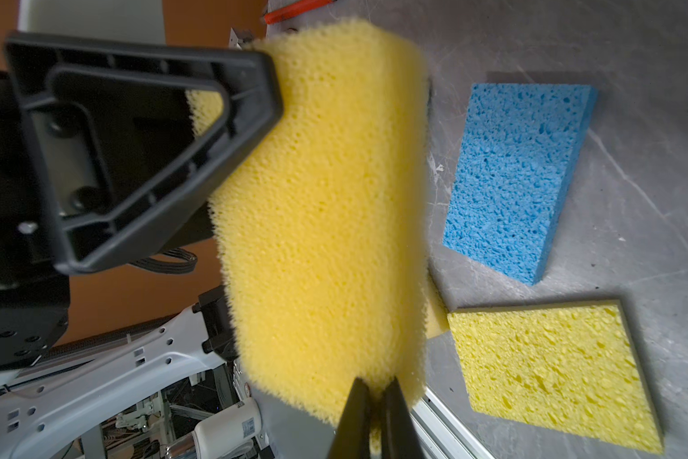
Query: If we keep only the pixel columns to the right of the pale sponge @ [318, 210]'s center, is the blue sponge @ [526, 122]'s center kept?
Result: yes
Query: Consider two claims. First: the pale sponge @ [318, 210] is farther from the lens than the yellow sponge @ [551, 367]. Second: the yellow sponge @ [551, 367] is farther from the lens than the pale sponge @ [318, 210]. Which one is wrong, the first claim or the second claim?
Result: the first claim
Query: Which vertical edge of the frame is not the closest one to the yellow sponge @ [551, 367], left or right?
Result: left
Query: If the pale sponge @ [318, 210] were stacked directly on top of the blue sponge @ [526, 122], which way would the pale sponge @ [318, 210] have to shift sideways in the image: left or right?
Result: right
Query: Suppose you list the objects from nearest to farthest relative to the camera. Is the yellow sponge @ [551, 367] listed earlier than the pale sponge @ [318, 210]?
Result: no
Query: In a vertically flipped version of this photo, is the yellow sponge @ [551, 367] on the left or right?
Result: right
